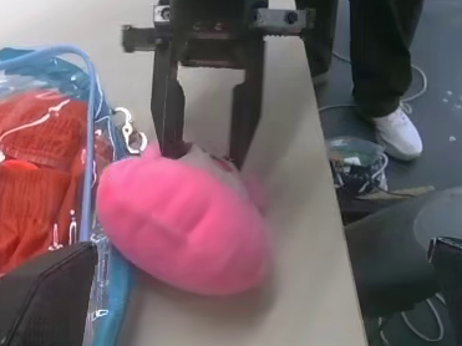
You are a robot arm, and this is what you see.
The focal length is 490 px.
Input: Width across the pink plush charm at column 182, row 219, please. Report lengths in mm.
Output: 66
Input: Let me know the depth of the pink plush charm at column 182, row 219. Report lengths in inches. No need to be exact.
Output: 8
